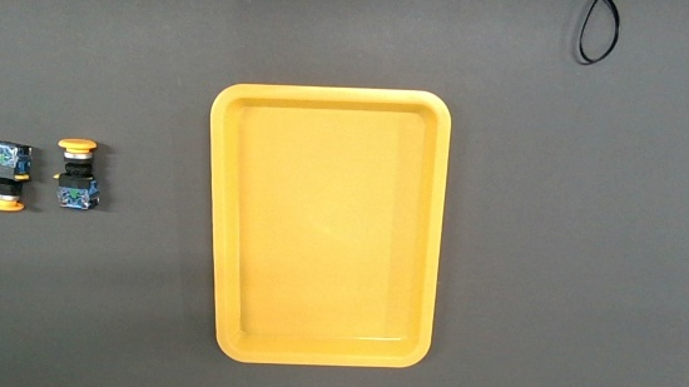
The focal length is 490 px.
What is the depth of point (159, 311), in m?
0.624
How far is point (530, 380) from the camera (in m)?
0.642
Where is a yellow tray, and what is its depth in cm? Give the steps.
Location: (331, 174)
Edge pixels: (321, 363), (331, 88)
Apparent size = √((331 - 321)² + (363 - 88)²) = 275 px
Real size ≈ 33.2 cm
Depth = focal length · real size / apparent size = 490 · 33.2 / 275 = 59.2 cm
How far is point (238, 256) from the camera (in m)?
0.598
